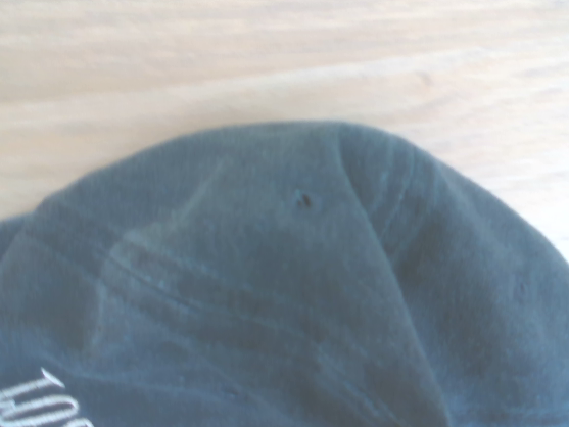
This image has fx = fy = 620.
- the depth at the spot at pixel column 547, row 151?
- That's 22.7cm.
- the depth at the spot at pixel column 50, row 151?
- That's 20.8cm.
- the depth at the spot at pixel column 335, row 53?
- That's 21.5cm.
- the depth at the spot at pixel column 24, row 190?
- That's 20.7cm.
- the depth at the spot at pixel column 511, row 89?
- That's 22.4cm.
